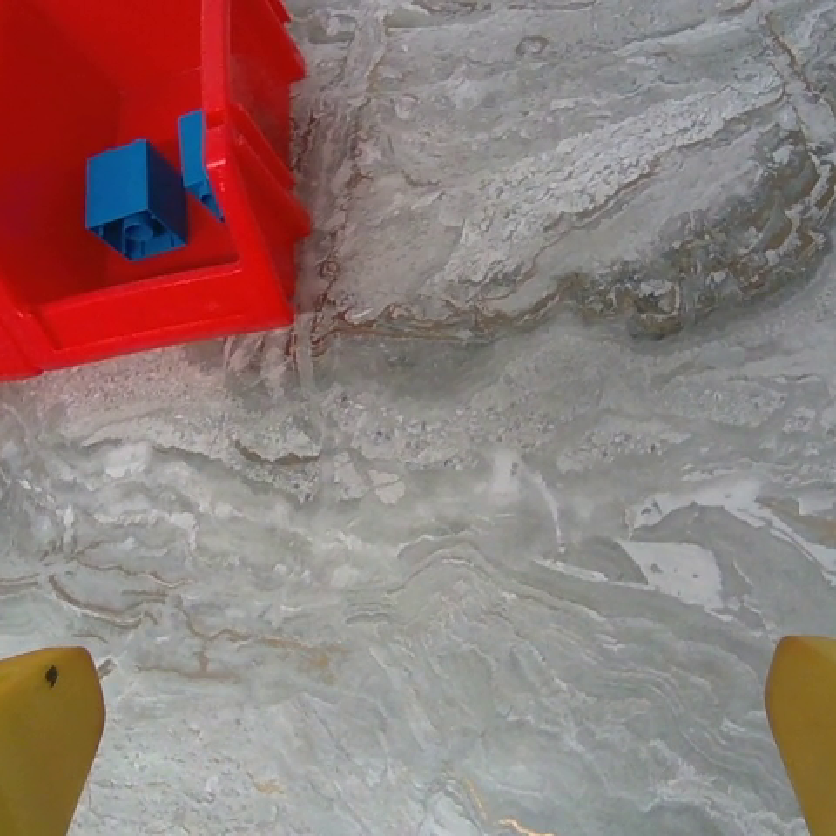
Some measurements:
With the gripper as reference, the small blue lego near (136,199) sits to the left.
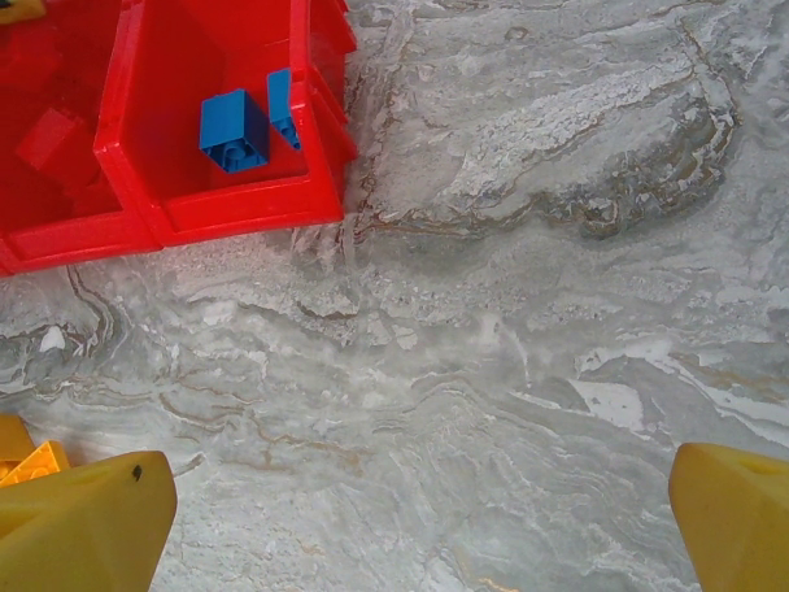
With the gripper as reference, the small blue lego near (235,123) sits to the left.
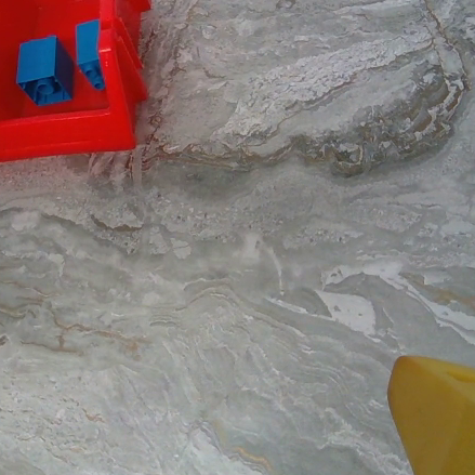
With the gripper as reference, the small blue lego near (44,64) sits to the left.
